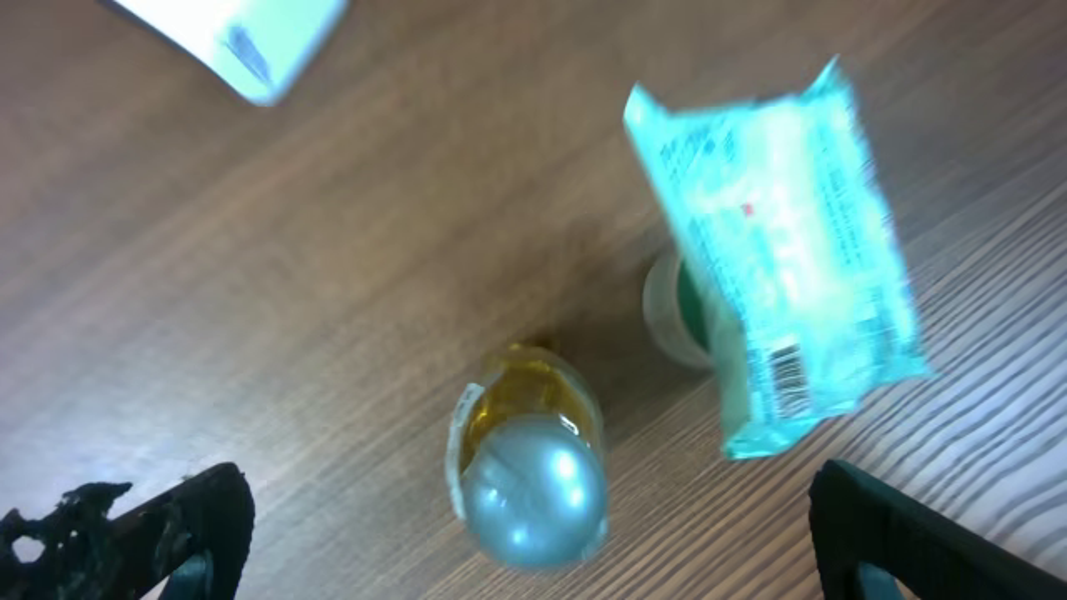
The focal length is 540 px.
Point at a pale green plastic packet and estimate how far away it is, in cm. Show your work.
Pixel: (757, 167)
Edges: (738, 104), (832, 415)
Apparent size = sqrt((832 - 738)^2 + (415 - 104)^2) = 325 px
Physical size ≈ 10.7 cm
Distance = focal length * physical size / apparent size = 540 * 10.7 / 325 = 17.8 cm
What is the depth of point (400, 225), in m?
0.282
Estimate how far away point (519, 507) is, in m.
0.112
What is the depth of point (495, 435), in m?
0.119
